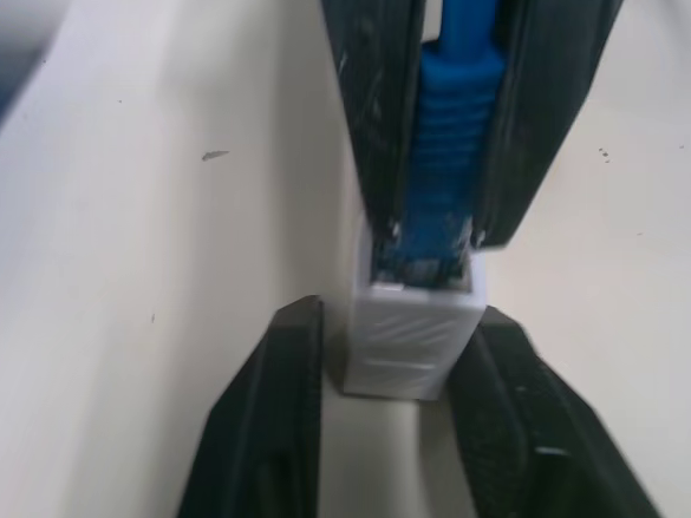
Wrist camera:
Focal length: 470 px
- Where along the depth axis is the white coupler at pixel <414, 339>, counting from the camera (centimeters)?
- 7.7 centimeters
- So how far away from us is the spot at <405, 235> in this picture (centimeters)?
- 6.7 centimeters
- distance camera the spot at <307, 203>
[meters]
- 0.116 meters
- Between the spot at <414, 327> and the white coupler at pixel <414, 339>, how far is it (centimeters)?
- 0.3 centimeters
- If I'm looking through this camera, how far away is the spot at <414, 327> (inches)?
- 3.0 inches
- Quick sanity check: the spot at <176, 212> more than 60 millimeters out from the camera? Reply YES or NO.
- YES
